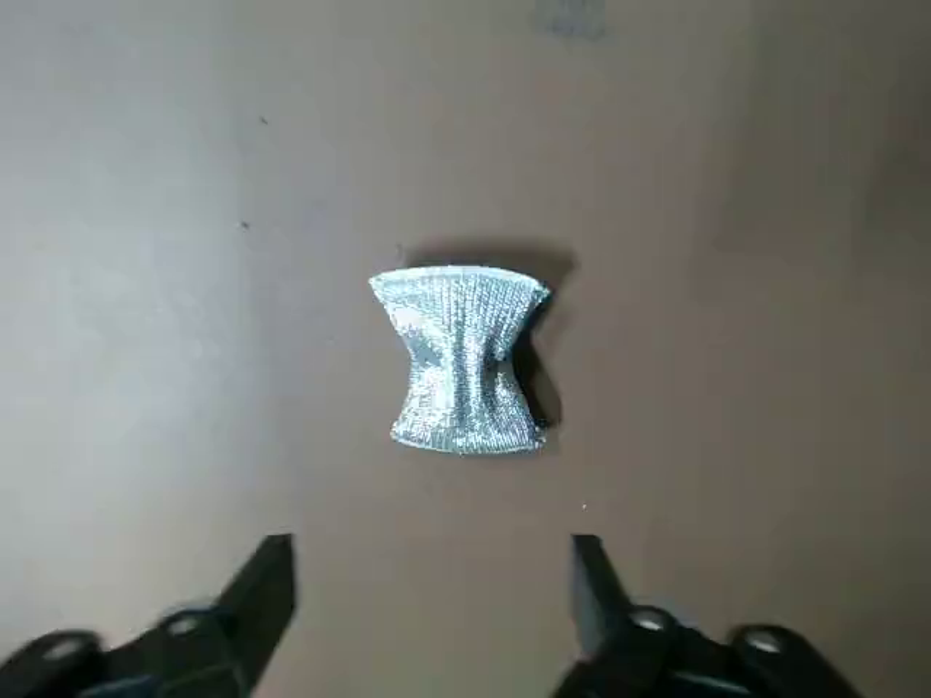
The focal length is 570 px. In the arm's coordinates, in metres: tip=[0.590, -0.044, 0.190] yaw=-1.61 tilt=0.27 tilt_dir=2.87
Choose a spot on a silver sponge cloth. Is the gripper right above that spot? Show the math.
Silver sponge cloth: pixel (461, 359)
Going straight down, the gripper lands at: (471, 338)
Offset right in the image ≈ -0.006 m
Offset up in the image ≈ -0.012 m
Image right, in the arm's axes = (cos(yaw), sin(yaw)) = (cos(-1.61), sin(-1.61)) = (-0.039, -0.999)
Image up, in the arm's axes = (-sin(yaw), cos(yaw)) = (0.999, -0.039)
Move = offset right × image right + offset up × image up = -0.006 × (-0.039, -0.999) + (-0.012) × (0.999, -0.039) = (-0.012, 0.006) m
Goal = tip + move = (0.590, -0.044) + (-0.012, 0.006) = (0.578, -0.038) m
Length of the move = √((-0.012)² + 0.006²) = 0.013 m
Lined up (within 0.02 m)? 0.013 < 0.02, so yes
